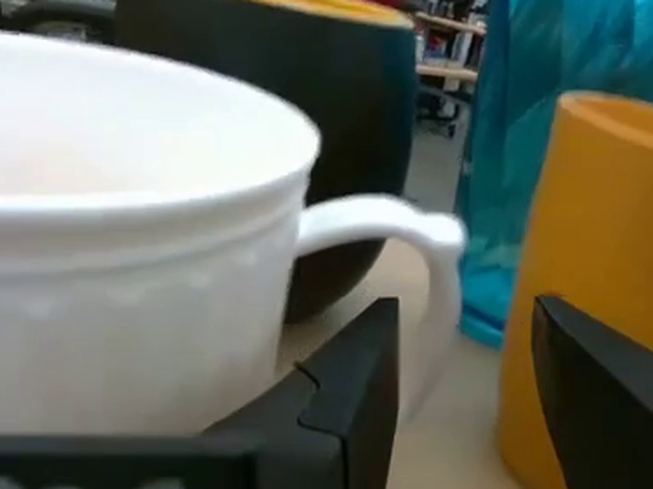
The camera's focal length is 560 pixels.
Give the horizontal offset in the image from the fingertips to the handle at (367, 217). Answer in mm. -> 19 mm left
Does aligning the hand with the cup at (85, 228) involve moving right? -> nope
